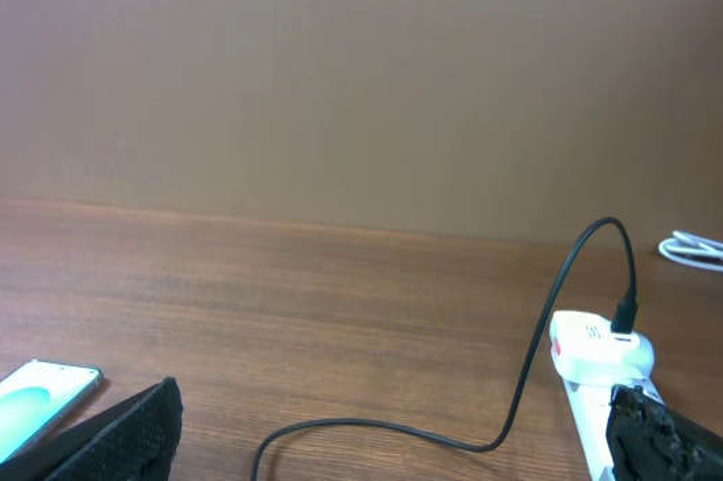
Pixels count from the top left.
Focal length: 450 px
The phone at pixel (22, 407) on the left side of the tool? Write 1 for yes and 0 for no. 1
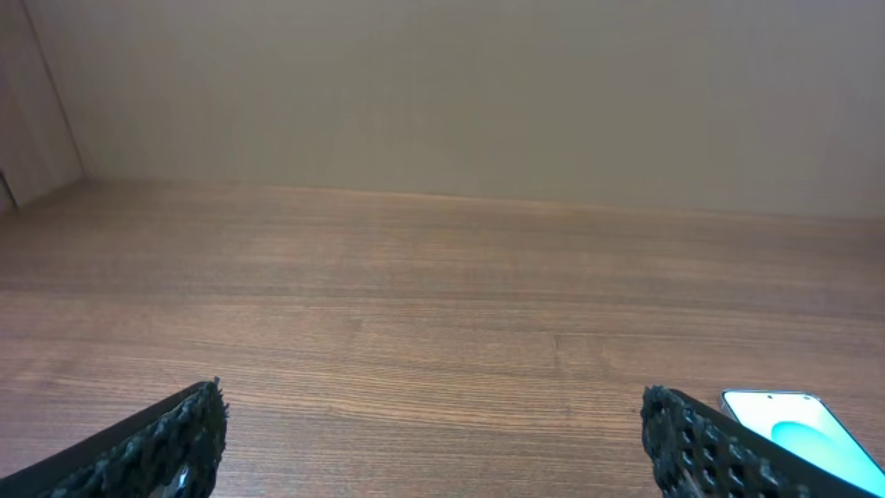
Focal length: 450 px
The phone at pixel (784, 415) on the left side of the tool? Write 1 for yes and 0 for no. 0
